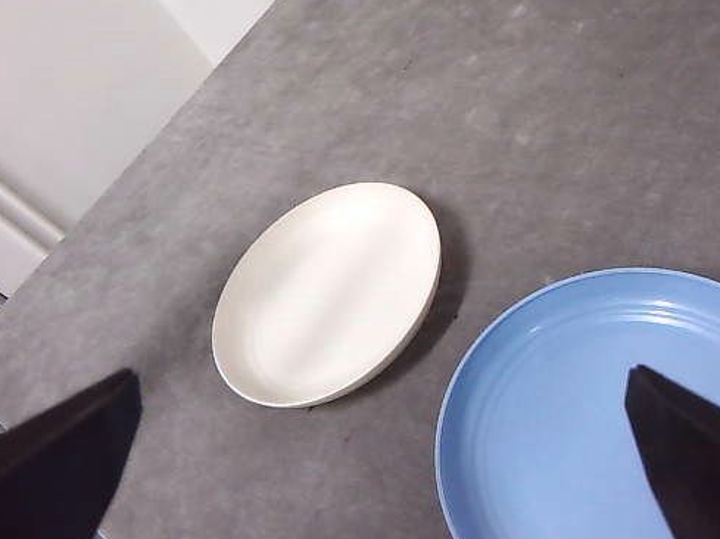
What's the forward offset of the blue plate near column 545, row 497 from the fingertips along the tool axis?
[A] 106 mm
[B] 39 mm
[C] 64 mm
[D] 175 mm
D

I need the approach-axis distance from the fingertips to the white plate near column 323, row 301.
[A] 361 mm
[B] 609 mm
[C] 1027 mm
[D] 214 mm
A

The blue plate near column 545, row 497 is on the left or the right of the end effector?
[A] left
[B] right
B

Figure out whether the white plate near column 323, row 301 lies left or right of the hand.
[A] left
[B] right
A

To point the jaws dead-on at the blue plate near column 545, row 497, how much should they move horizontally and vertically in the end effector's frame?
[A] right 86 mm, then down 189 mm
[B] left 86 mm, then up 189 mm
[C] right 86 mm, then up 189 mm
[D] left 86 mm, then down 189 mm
A

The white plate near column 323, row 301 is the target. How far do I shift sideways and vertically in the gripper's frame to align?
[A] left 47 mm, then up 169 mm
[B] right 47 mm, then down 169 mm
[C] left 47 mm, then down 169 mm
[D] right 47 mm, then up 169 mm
C

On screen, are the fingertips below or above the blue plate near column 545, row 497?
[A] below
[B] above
B

